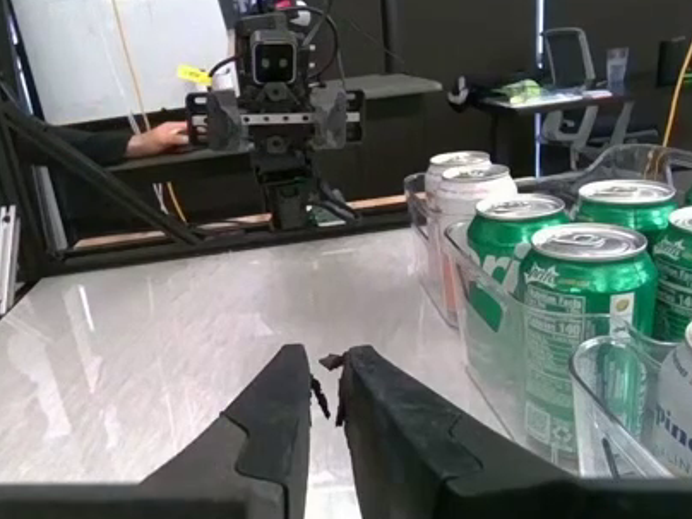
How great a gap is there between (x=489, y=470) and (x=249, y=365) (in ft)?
1.343

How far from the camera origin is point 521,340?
1.081 feet

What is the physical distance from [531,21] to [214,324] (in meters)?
3.521

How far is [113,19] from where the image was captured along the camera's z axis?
301.1cm

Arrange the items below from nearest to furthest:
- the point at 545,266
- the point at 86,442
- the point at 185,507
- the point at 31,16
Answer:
the point at 185,507
the point at 545,266
the point at 86,442
the point at 31,16

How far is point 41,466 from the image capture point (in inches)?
13.68

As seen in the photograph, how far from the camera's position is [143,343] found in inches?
19.62

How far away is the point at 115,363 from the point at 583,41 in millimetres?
3460

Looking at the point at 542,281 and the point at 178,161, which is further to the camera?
the point at 178,161

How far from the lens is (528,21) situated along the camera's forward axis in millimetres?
3483

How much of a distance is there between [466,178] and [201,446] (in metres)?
0.420

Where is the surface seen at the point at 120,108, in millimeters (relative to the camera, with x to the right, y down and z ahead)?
(-1327, -888, 3172)

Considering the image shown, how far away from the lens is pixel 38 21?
118.45 inches

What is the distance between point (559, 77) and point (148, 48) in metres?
2.316

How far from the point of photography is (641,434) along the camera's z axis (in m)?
0.237

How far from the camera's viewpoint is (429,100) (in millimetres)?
1416

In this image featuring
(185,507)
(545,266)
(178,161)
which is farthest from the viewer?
(178,161)

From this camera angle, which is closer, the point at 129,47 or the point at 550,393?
the point at 550,393

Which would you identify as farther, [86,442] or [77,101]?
[77,101]

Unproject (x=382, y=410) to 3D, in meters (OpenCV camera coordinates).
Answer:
(0.005, 0.021, 0.078)

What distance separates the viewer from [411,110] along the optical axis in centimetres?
136.1

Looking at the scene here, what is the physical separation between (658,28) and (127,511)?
3990mm

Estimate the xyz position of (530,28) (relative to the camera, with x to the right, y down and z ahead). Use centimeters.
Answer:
(107.3, -136.7, 349.5)
